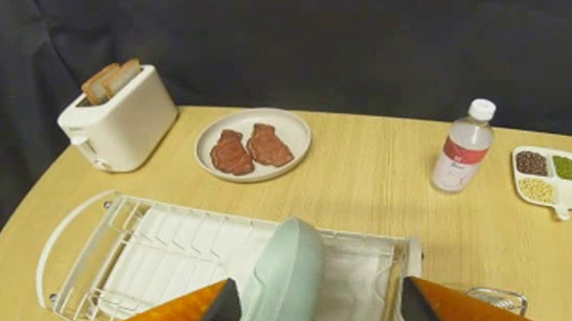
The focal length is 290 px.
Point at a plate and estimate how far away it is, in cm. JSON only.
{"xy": [289, 127], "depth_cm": 54.0}
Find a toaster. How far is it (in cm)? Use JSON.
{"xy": [117, 130], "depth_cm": 43.7}
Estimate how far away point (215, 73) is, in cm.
62.3
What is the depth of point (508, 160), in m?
0.443
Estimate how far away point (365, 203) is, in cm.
42.9
